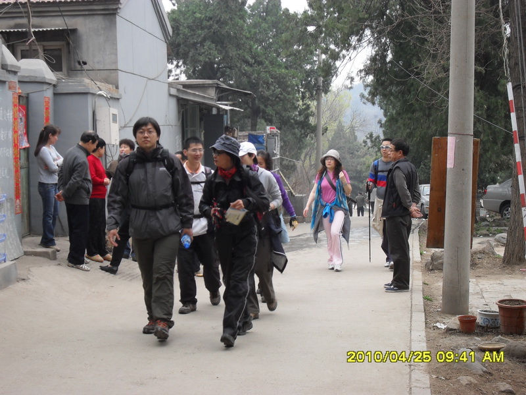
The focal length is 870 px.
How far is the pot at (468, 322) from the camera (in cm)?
707.0
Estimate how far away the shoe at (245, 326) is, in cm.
713.0
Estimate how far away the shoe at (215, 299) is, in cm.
872.0
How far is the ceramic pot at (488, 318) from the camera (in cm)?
745.0
